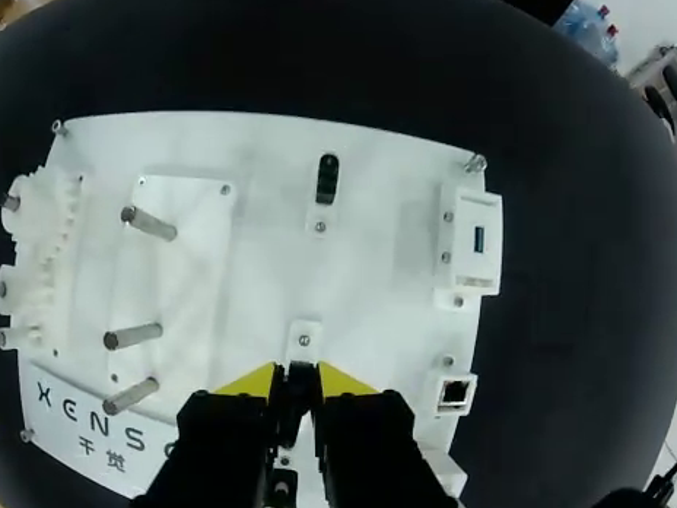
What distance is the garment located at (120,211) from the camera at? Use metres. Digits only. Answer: can't see any garment
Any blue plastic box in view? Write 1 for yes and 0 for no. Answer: 0
Please tell me the depth of the point at (552,327) as seen from the camera. Use metres. Digits only. Answer: 0.16
Looking at this photo, what's the depth of the blue-faced socket? Use metres. Digits only. Answer: 0.13
Is the separation between the small grey socket block located at (455,391) and the camera under 0.082 m? Write 1 for yes and 0 for no. Answer: 0
Locate a black connector and estimate the distance from the camera (metres). Answer: (327,177), 0.11 m
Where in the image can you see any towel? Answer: towel not found
